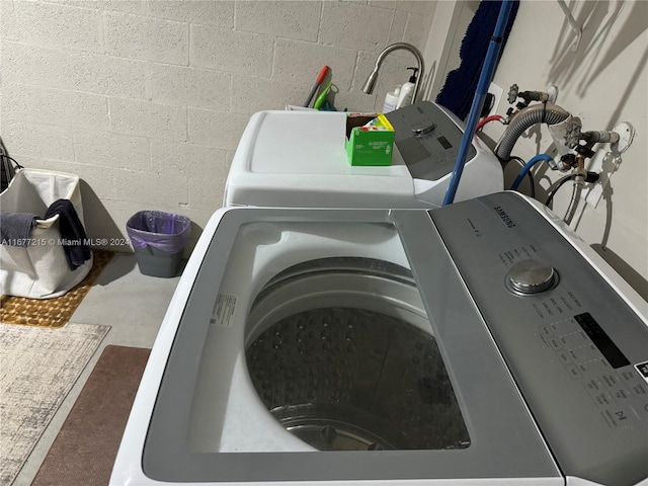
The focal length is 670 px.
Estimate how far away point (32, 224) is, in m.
2.735
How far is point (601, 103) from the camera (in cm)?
169.2
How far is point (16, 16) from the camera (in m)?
2.689
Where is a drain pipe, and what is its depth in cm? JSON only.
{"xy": [528, 123], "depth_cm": 171.9}
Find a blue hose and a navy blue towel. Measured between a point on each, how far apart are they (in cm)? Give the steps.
Blue hose: pixel (529, 168), depth ≈ 183.5 cm
Navy blue towel: pixel (70, 233), depth ≈ 292.5 cm
Offset in the image plane ≈ 166.8 cm
Depth offset = 292.5 − 183.5 = 109.0 cm
Total distance = √(offset in the image plane² + depth offset²) = √(166.8² + 109.0²) = 199.3 cm
